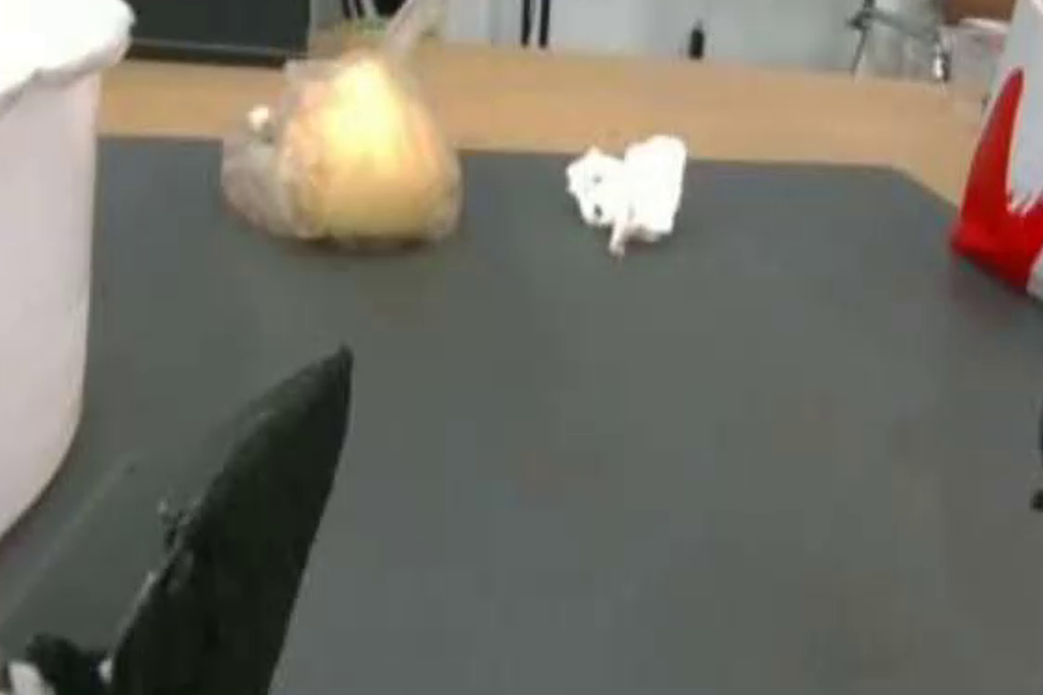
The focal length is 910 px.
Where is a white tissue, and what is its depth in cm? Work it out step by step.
Position in the image: (627, 197)
Endpoints: (579, 206), (683, 186)
Size in the image = √((683 - 579)² + (206 - 186)²) = 106 px
Real size ≈ 5.4 cm
Distance from the camera = focal length × real size / size in the image = 910 × 5.4 / 106 = 46.4 cm
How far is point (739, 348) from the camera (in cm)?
37.8
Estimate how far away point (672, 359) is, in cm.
36.4
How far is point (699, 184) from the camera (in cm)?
54.1
